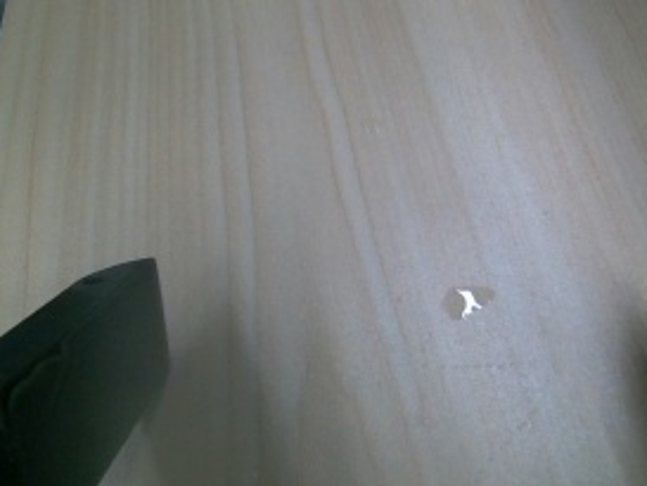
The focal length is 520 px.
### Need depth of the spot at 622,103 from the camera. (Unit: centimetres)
11.9 centimetres

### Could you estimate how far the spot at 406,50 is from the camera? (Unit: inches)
5.2 inches

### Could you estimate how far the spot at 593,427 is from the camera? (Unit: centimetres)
8.6 centimetres

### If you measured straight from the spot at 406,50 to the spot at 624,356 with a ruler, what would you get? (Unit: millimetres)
89 millimetres

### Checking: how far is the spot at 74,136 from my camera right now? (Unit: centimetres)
12.6 centimetres

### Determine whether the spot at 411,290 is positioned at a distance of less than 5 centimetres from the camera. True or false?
false

